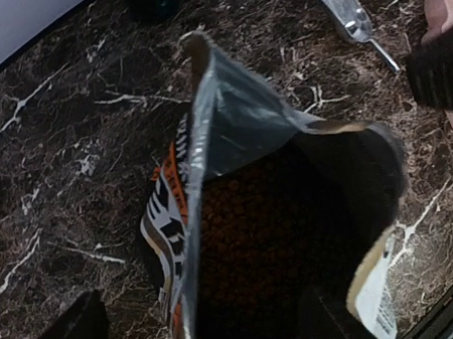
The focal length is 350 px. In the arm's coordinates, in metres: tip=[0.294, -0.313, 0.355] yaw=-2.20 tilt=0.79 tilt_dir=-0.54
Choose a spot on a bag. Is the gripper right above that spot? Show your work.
Bag: at (272, 206)
Spot straight below the gripper: (222, 273)
Error right in the image ≈ 0.041 m
Error up in the image ≈ 0.052 m
Image right, in the arm's axes = (cos(yaw), sin(yaw)) = (cos(-2.20), sin(-2.20)) = (-0.589, -0.808)
Image up, in the arm's axes = (-sin(yaw), cos(yaw)) = (0.808, -0.589)
Move = error right * image right + error up * image up = 0.041 * (-0.589, -0.808) + 0.052 * (0.808, -0.589) = (0.018, -0.064) m
Goal = tip + move = (0.294, -0.313) + (0.018, -0.064) = (0.312, -0.377) m
Length of the move = sqrt(0.018^2 + (-0.064)^2) = 0.066 m
Lined up (within 0.02 m)? 0.066 >= 0.02, so no
